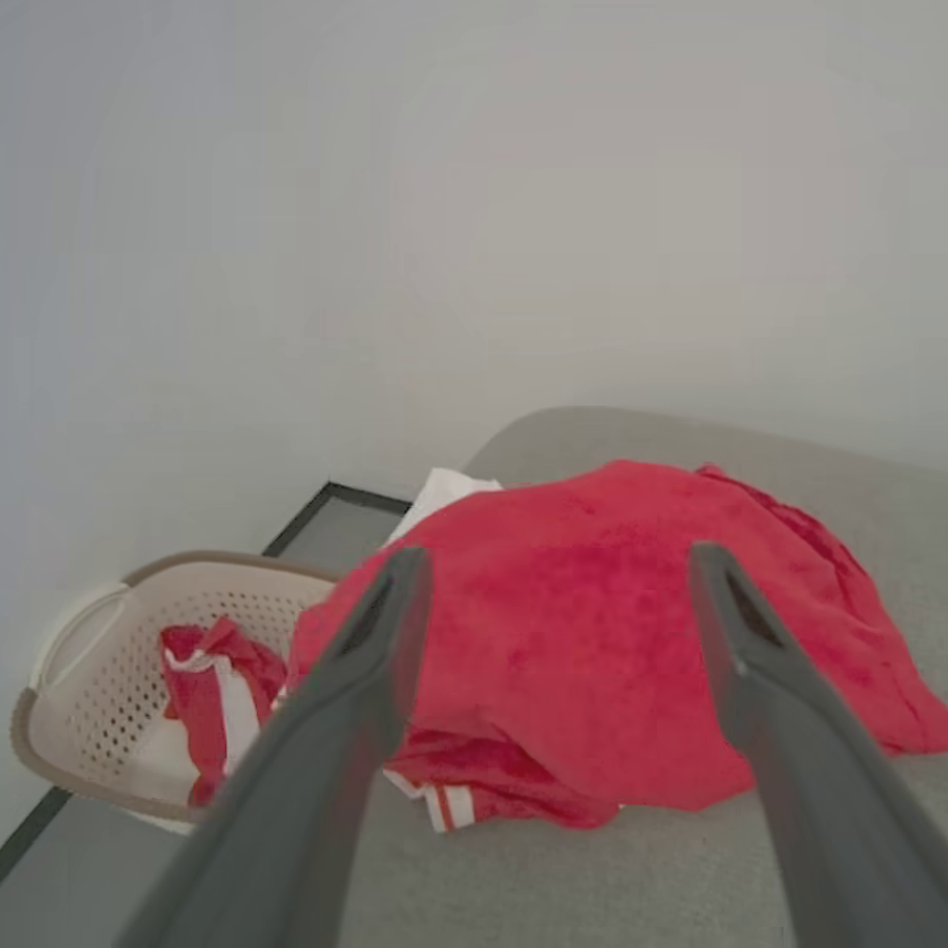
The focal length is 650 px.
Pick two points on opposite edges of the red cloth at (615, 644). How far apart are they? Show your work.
True span ≈ 15.4 cm
Edges: (576, 477), (653, 805)
Span in pixels = √((653 - 576)² + (805 - 477)²) = 337 px
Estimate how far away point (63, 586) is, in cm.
57.3
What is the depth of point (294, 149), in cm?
63.4
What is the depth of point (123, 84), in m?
0.525
